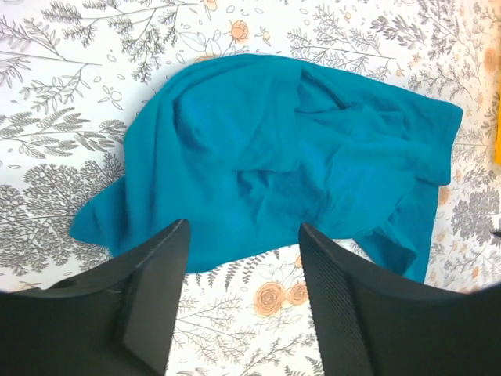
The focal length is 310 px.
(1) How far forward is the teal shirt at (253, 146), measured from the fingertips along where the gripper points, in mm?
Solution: The teal shirt at (253, 146) is 126 mm ahead.
